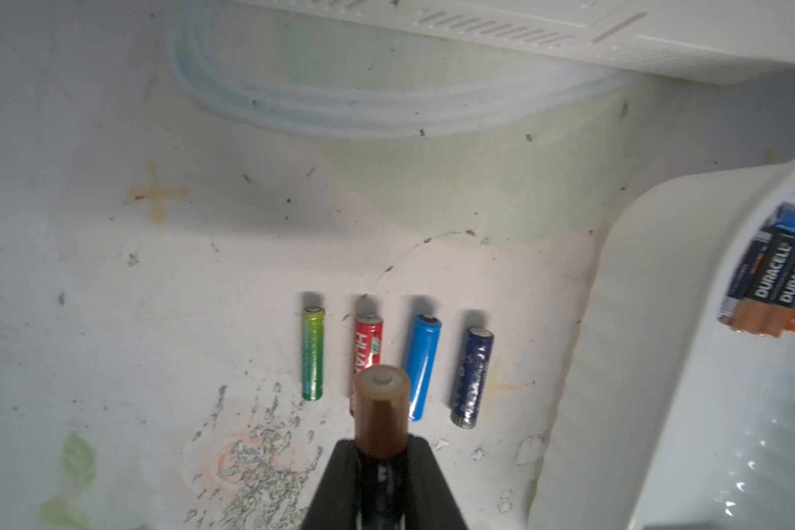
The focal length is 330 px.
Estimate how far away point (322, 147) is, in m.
0.14
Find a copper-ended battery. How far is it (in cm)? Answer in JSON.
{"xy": [381, 415], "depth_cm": 8.0}
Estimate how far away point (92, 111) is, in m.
0.13
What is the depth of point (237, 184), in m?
0.14
